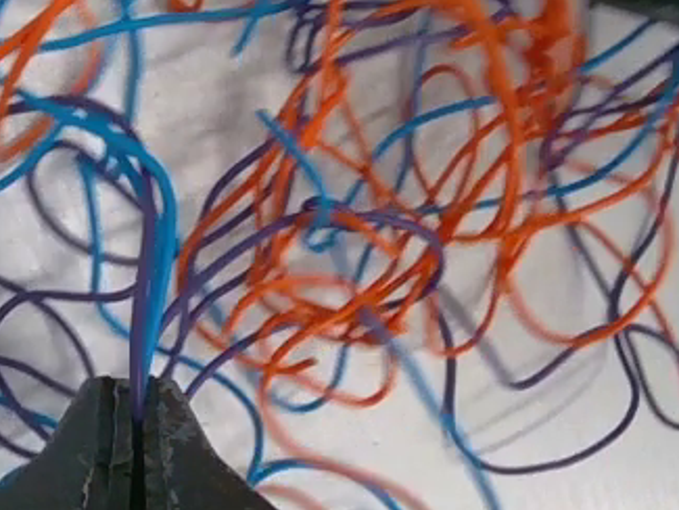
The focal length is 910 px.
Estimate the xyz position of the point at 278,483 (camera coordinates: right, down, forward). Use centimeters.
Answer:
(-1.5, 5.3, 21.1)

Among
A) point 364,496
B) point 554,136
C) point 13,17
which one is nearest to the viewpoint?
point 13,17

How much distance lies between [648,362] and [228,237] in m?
0.131

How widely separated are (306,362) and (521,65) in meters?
0.091

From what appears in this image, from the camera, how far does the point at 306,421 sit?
0.214m

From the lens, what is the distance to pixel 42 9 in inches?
6.95

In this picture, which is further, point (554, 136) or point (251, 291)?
point (554, 136)

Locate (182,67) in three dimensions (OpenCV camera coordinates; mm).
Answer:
(-34, -40, 193)

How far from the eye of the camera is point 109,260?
0.187 m

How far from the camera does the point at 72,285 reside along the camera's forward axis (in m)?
0.183

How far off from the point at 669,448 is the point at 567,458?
3.7cm

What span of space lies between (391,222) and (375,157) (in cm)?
1.6

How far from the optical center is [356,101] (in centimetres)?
21.5

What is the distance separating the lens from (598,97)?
0.251m

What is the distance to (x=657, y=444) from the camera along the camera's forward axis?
27.3cm

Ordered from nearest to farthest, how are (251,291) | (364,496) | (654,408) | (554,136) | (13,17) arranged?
(13,17) < (251,291) < (364,496) < (554,136) < (654,408)

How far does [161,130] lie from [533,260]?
0.343ft

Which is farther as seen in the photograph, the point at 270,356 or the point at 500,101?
the point at 500,101

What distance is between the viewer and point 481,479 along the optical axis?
0.242 metres

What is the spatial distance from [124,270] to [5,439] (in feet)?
0.143

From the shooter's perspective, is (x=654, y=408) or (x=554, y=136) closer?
(x=554, y=136)

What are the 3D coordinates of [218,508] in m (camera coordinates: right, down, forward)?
(-0.012, 0.025, 0.089)

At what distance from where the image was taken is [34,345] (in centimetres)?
17.9
